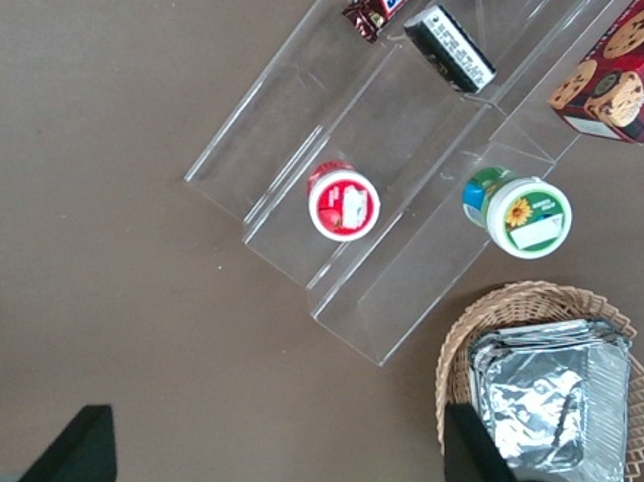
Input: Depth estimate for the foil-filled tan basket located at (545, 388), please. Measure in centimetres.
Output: Close to 62.4 centimetres.
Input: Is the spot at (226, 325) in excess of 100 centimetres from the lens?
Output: Nope.
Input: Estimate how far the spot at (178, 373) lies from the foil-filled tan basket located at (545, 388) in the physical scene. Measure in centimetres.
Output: Best guess: 39.7 centimetres.
